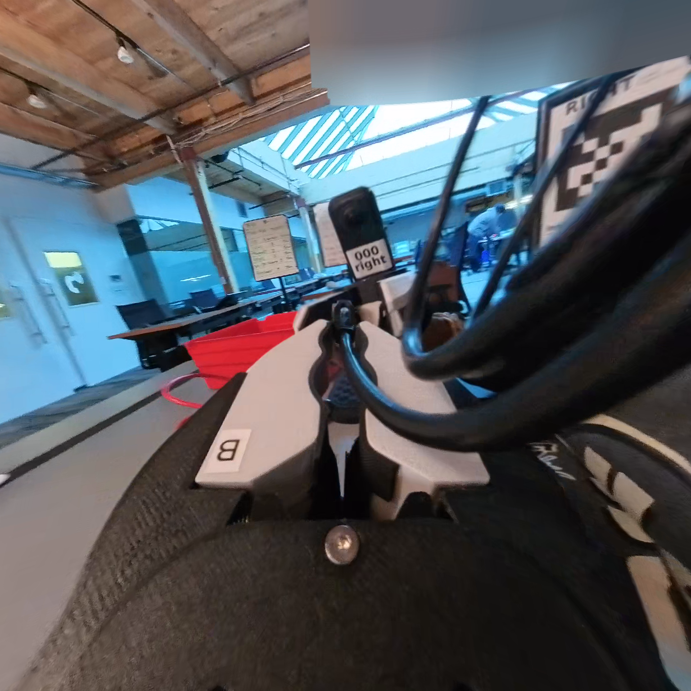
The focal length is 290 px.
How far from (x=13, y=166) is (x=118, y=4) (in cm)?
246.9

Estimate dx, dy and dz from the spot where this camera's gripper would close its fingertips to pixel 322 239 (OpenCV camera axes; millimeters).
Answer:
(-122, -554, 1393)

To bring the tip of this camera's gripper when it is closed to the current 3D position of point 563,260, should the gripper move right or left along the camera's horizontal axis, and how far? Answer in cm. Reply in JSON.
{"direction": "right", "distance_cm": 3.7}

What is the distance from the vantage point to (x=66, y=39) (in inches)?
107.48

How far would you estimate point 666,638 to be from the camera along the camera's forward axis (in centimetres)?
11.5

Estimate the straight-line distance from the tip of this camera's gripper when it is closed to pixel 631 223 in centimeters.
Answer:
10.9

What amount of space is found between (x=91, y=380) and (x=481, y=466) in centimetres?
576.3

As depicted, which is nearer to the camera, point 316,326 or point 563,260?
point 563,260

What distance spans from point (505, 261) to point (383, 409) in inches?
7.92

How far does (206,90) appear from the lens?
3240mm

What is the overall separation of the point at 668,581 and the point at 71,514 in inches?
17.55

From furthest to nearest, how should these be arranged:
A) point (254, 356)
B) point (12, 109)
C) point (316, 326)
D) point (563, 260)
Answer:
point (12, 109), point (254, 356), point (316, 326), point (563, 260)

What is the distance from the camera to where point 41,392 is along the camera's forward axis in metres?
3.778

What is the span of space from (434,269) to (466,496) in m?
2.106

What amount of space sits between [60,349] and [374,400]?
5.596m

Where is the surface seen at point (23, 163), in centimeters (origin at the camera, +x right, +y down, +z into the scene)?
(-423.0, -239.3, 380.5)

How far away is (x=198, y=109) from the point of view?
4036 millimetres

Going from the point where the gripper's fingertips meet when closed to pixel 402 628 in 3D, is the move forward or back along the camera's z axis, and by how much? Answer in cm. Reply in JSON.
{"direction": "back", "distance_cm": 10.3}

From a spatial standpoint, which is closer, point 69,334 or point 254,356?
point 254,356

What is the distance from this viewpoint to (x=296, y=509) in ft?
0.639

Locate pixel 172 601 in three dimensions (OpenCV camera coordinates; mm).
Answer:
(-26, 38, 43)

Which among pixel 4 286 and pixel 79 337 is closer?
pixel 4 286

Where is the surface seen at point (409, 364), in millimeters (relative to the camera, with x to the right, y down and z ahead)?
(18, 5, 81)

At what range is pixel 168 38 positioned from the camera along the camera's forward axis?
9.709 ft

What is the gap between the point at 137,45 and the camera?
295.0cm

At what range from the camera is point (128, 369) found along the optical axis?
4879 millimetres

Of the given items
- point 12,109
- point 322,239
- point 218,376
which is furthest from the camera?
point 12,109
